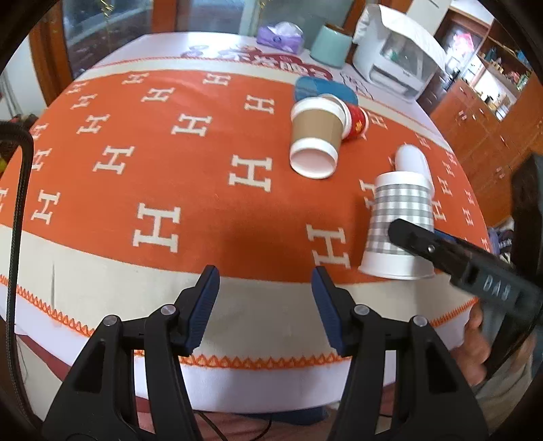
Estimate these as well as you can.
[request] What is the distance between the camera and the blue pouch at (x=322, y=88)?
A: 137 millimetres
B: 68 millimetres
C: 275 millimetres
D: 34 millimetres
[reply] C: 275 millimetres
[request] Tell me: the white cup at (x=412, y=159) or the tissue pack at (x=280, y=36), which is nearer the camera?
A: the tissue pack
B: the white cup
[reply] B: the white cup
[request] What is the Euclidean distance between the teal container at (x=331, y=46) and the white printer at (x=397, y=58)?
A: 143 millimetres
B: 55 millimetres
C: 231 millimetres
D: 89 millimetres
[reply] C: 231 millimetres
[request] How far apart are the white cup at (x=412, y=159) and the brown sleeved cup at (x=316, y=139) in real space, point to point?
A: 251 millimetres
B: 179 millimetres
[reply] B: 179 millimetres
